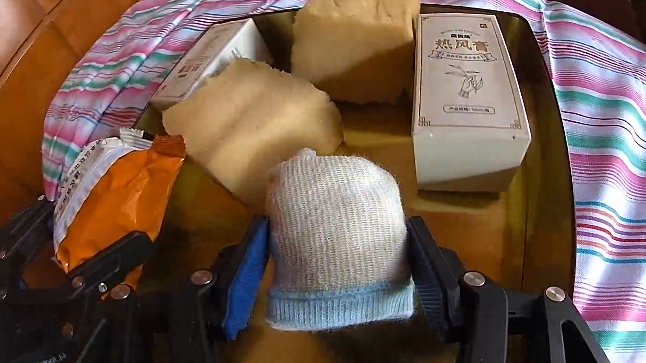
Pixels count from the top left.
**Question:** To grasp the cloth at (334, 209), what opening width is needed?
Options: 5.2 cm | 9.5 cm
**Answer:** 5.2 cm

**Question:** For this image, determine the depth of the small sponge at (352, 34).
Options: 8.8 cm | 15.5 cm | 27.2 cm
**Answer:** 15.5 cm

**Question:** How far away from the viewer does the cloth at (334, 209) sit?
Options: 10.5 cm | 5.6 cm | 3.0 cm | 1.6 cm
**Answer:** 10.5 cm

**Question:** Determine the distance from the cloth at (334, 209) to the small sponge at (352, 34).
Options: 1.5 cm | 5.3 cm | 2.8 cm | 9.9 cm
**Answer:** 9.9 cm

